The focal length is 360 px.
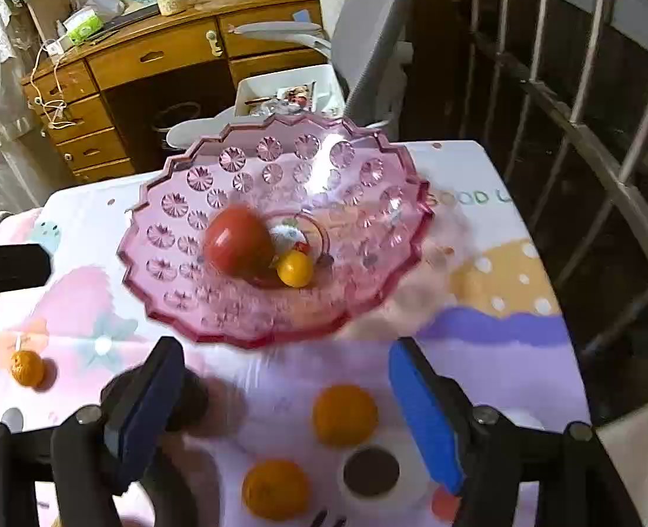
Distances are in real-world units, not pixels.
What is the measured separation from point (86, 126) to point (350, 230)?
4.154 ft

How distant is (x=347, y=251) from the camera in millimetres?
341

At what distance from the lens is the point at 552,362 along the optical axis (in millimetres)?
255

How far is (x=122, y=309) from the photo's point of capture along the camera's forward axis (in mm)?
322

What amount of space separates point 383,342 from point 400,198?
0.405 feet

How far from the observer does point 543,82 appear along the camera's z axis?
41.8 centimetres

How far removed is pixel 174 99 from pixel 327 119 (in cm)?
140.9

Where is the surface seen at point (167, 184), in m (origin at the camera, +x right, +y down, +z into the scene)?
(-0.162, -0.082, 0.342)

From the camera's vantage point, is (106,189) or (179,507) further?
(106,189)

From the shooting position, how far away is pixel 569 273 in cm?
42.3

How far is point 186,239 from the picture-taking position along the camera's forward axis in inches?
13.14

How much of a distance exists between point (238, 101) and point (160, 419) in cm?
82.0

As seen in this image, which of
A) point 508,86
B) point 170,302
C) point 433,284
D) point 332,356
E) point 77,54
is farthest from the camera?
point 77,54

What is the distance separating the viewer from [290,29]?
795 mm

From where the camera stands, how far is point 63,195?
45.2cm

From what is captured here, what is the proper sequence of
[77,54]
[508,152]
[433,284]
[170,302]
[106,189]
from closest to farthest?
[170,302] < [433,284] < [106,189] < [508,152] < [77,54]

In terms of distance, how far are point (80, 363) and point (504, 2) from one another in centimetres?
76.8

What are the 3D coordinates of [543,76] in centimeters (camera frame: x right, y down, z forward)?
(33.8, -27.0, 41.3)

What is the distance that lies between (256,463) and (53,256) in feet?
1.220

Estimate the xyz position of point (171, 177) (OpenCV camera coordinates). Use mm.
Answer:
(-159, -90, 346)

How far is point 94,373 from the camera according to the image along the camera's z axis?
0.279 metres

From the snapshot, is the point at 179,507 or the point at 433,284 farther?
the point at 433,284

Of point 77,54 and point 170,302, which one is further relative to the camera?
point 77,54
